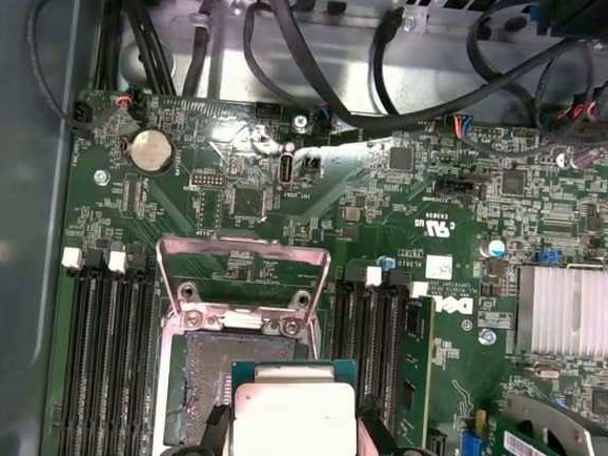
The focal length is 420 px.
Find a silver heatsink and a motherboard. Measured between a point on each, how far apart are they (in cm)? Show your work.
Silver heatsink: pixel (562, 314), depth ≈ 19.8 cm
Motherboard: pixel (431, 225), depth ≈ 20.8 cm
Offset in the image plane ≈ 7.3 cm
Depth offset = 20.8 − 19.8 = 1.0 cm
Total distance = √(offset in the image plane² + depth offset²) = √(7.3² + 1.0²) = 7.4 cm
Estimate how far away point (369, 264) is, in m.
0.206
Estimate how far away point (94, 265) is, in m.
0.186
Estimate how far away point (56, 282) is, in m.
0.198
